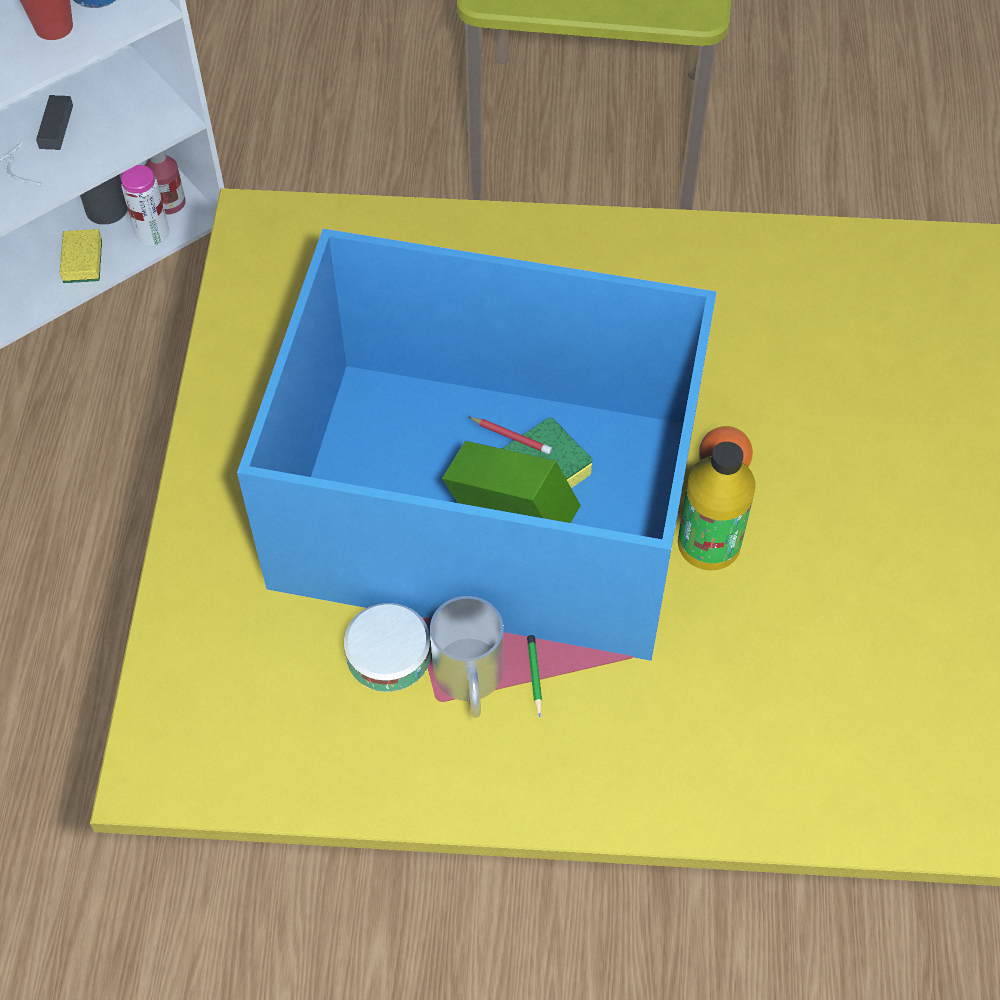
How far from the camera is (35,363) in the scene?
2.808 meters

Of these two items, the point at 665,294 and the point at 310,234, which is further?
the point at 310,234

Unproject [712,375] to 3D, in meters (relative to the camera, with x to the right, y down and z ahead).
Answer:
(0.237, -0.139, 1.818)

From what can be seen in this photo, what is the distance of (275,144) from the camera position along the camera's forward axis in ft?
10.108

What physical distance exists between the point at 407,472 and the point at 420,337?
0.146m

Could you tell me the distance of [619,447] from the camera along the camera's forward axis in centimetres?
176.3

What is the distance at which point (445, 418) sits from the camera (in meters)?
1.784

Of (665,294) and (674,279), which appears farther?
(674,279)

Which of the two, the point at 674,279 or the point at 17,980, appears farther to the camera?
the point at 17,980

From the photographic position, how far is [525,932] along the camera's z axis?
89.77 inches

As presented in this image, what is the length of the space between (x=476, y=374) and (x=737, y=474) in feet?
1.146

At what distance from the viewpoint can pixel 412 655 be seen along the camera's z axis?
159.2 centimetres

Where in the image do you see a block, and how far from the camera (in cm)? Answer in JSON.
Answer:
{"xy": [510, 483], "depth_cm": 158.8}

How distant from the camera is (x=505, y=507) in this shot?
161.0 centimetres

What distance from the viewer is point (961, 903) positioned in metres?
2.301

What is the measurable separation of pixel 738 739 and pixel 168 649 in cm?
57.4

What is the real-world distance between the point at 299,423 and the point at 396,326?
16.8cm

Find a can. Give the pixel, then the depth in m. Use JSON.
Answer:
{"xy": [387, 647], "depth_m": 1.596}

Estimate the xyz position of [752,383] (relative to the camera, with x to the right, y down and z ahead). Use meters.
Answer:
(0.281, -0.130, 1.812)
